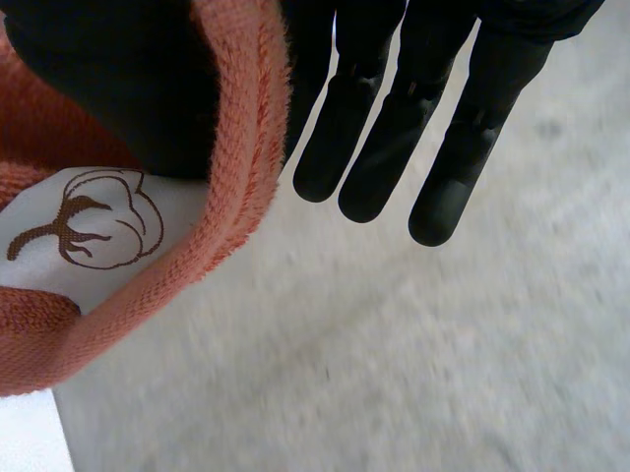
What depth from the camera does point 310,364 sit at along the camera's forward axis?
0.630 m

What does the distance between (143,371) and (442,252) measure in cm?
55.2

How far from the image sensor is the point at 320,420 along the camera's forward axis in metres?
0.600

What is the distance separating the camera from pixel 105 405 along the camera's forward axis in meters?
0.664

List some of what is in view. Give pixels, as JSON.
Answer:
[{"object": "white label", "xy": [89, 231]}]

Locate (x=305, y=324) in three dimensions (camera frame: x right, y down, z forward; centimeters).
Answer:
(-1.0, 15.6, 65.4)

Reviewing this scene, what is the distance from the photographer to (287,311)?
65.5 centimetres

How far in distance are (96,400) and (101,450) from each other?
81 millimetres

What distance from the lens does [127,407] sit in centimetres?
65.7

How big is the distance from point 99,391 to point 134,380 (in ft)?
0.219

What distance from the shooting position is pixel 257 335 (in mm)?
655

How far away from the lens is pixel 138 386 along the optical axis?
66.5 cm

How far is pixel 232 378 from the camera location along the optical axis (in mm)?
642

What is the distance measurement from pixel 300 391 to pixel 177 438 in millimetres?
217

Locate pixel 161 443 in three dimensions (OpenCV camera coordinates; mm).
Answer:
(-245, 346, 629)
